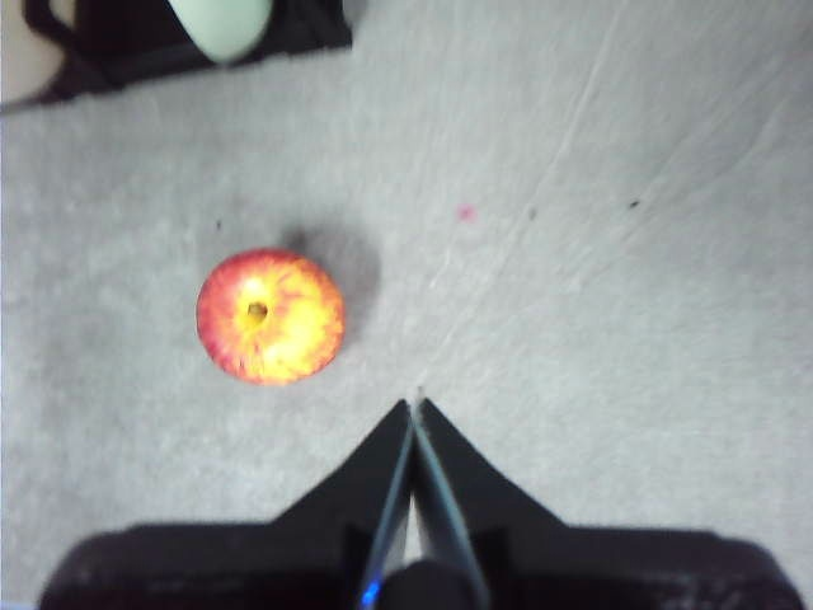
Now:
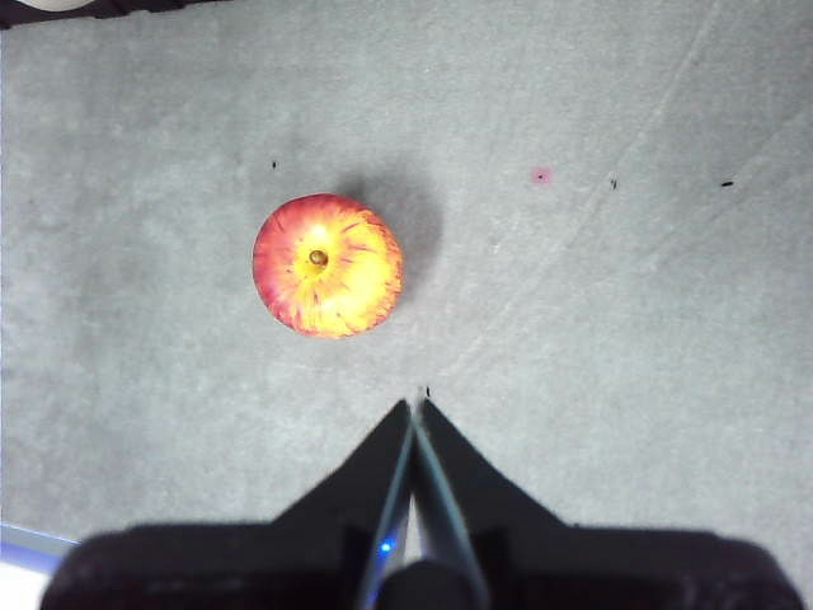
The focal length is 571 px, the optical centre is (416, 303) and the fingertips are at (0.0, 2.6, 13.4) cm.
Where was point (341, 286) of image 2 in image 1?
[280, 334]
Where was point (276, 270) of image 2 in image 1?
[218, 324]
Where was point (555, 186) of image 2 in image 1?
[480, 220]
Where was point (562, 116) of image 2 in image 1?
[478, 157]
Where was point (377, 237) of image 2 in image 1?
[313, 283]
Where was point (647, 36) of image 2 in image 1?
[546, 78]
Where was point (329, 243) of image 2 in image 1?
[266, 294]
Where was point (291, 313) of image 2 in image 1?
[235, 365]
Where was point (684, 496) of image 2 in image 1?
[632, 504]
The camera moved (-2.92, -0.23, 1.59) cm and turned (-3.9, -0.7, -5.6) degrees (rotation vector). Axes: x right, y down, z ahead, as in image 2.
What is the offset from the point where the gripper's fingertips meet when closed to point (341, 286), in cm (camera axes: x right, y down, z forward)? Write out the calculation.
In image 1: (280, 334)
Lens distortion: small
Corrected for the turn = (280, 334) rotated by (3.9, 0.7, 5.6) degrees = (287, 282)
Parallax in x = 287 - 341 = -54 px
Pixels from centre = 287 - 416 = -129 px
Depth = (focal length * move right - pixels from centre * move ahead) / parallax = (571 * (-2.92) - (-129) * 1.59) / (-54) = (-1667.32 - (-205.11)) / (-54) = -1462.21 / (-54) = 27.1 cm
Right of the camera = (x - centre x) * depth / focal length = (341 - 416) * 27.1 / 571 = -3.6 cm
Down from the camera = (y - centre y) * depth / focal length = (286 - 303) * 27.1 / 571 = -0.8 cm
From the fingertips = (right, down, depth) - fingertips = (-3.6, -0.8, 27.1) - (0.0, 2.6, 13.4) = (-3.6, -3.4, 13.7) cm
If I closed now, would that point be between the fingertips? no
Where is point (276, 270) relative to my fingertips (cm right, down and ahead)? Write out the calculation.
In image 1: (218, 324)
Lens distortion: small
Corrected for the turn = (218, 324) rotated by (3.9, 0.7, 5.6) degrees = (226, 266)
Parallax in x = 226 - 276 = -50 px
Pixels from centre = 226 - 416 = -190 px
Depth = (focal length * move right - pixels from centre * move ahead) / parallax = (571 * (-2.92) - (-190) * 1.59) / (-50) = (-1667.32 - (-302.1)) / (-50) = -1365.22 / (-50) = 27.3 cm
Right of the camera = (x - centre x) * depth / focal length = (276 - 416) * 27.3 / 571 = -6.7 cm
Down from the camera = (y - centre y) * depth / focal length = (270 - 303) * 27.3 / 571 = -1.6 cm
From the fingertips = (right, down, depth) - fingertips = (-6.7, -1.6, 27.3) - (0.0, 2.6, 13.4) = (-6.7, -4.2, 13.9) cm
If I closed now, would that point be between the fingertips? no
